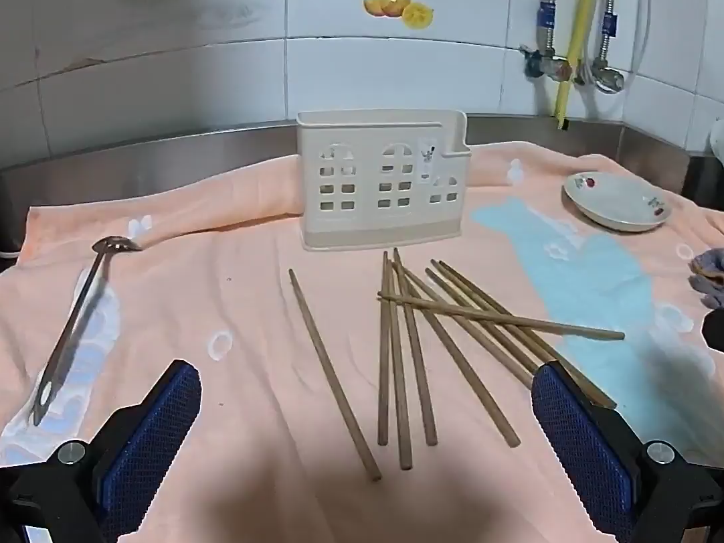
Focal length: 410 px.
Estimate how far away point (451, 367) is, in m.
0.33
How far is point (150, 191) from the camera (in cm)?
47.8
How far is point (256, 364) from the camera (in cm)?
31.8
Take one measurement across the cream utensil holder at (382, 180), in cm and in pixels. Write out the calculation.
Actual size ~ 16.2 cm
Edges: (382, 109), (387, 246)
Size in the image = sqrt((387 - 382)**2 + (246 - 109)**2) = 137 px
